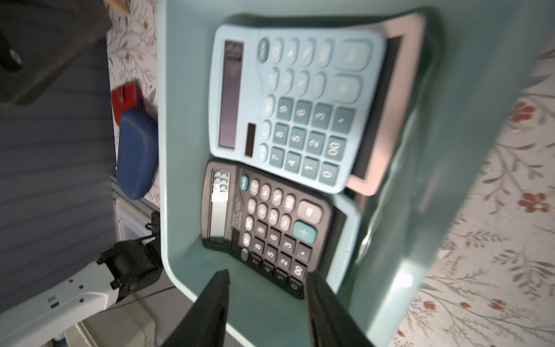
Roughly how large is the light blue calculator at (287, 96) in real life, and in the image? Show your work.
Real size: about 14.9 cm
Opposite edges: (210, 79), (368, 115)
Apparent size = sqrt((368 - 210)^2 + (115 - 79)^2) = 162 px
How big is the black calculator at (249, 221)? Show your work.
Real size: about 14.8 cm
Opposite edges: (202, 202), (322, 251)
Apparent size = sqrt((322 - 202)^2 + (251 - 202)^2) = 130 px
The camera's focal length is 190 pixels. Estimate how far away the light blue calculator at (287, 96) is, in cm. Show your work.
Distance = focal length * real size / apparent size = 190 * 14.9 / 162 = 17.5 cm
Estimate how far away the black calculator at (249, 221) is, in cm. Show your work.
Distance = focal length * real size / apparent size = 190 * 14.8 / 130 = 21.6 cm
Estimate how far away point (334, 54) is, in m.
0.150
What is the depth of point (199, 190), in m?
0.234
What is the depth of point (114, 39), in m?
0.432
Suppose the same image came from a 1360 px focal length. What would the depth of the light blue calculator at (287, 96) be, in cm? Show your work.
Distance = focal length * real size / apparent size = 1360 * 14.9 / 162 = 125.1 cm
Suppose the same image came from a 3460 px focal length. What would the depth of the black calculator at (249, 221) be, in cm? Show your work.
Distance = focal length * real size / apparent size = 3460 * 14.8 / 130 = 393.9 cm
